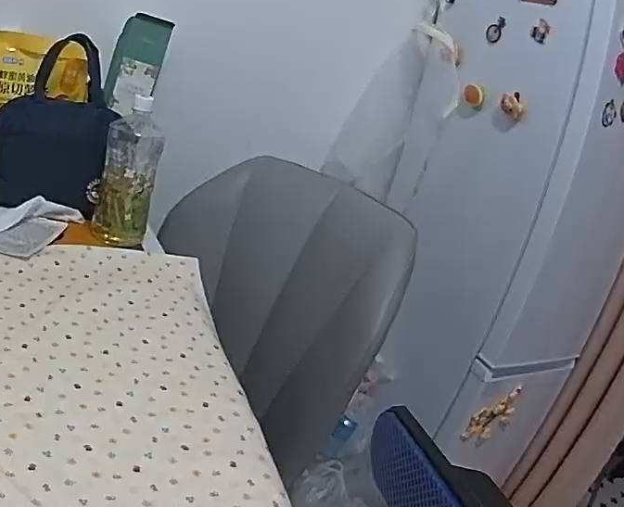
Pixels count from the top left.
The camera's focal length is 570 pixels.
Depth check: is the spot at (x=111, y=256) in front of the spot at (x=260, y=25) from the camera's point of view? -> Yes
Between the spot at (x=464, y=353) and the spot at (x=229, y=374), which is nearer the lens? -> The spot at (x=229, y=374)
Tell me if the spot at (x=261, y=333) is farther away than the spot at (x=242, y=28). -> No
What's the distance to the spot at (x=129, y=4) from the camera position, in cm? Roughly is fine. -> 109 cm
